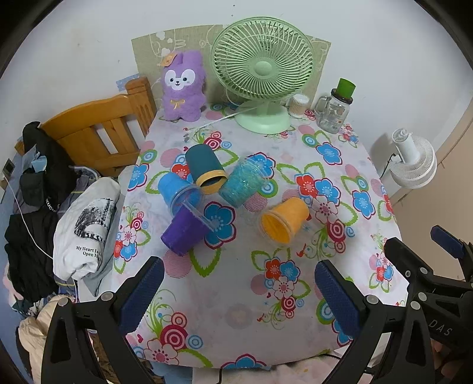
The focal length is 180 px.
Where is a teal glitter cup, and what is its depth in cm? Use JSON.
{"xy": [244, 185], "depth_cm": 33.4}
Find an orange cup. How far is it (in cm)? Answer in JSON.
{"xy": [284, 220], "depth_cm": 28.5}
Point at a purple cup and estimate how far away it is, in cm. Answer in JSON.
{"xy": [185, 232], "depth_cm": 28.5}
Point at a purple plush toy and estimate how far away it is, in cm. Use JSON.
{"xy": [183, 89], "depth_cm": 41.1}
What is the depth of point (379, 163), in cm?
84.4
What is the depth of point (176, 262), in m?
0.32
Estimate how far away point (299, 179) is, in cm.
41.5
